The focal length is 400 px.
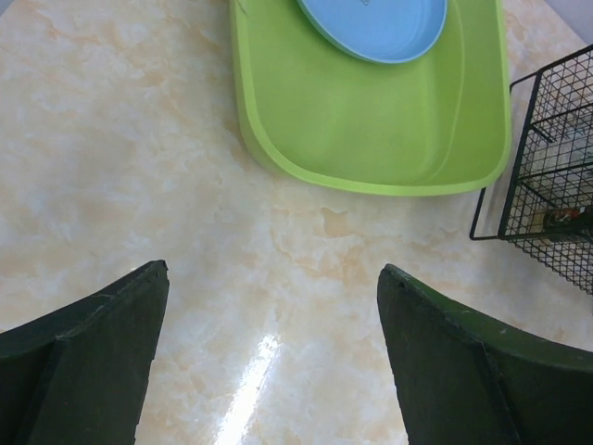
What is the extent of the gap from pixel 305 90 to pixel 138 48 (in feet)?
0.52

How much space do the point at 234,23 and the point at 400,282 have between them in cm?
24.3

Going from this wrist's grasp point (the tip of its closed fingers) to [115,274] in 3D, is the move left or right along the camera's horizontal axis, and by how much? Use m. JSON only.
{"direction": "left", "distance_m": 0.129}

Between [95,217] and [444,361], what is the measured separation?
278 millimetres

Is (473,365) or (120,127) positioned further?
(120,127)

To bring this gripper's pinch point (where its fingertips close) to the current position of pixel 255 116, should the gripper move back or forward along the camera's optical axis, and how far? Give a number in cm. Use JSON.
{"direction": "forward", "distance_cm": 13.4}

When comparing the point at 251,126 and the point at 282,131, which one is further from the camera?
the point at 282,131

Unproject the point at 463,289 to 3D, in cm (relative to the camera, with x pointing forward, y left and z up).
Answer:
(46.2, -18.7, -7.6)

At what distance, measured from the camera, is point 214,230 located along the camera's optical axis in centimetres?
34.1

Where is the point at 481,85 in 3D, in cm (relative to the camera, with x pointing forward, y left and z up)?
(42.5, -19.0, 14.1)

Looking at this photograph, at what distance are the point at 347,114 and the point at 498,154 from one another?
14.9 cm

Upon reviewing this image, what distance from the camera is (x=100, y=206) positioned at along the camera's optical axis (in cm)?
29.8

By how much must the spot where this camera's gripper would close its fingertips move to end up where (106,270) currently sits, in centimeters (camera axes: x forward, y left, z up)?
(14.7, 13.5, -1.7)

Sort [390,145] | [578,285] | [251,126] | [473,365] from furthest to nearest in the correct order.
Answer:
[578,285] > [390,145] > [251,126] > [473,365]

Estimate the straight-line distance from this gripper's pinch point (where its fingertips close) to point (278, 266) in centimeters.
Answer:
21.6

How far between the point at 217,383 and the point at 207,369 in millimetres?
15

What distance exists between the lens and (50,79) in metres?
0.29

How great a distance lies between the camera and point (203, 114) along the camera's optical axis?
1.139 ft

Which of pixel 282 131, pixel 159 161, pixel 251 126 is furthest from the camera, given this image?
pixel 282 131

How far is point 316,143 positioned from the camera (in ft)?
1.29

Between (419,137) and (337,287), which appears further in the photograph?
(419,137)

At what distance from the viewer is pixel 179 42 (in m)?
0.34

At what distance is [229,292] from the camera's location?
34.1 cm

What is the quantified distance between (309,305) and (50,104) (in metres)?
0.27

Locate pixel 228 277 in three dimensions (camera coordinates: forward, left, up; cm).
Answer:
(34.2, 5.9, -4.8)

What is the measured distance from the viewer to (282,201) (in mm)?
373

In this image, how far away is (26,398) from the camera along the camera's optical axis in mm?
61
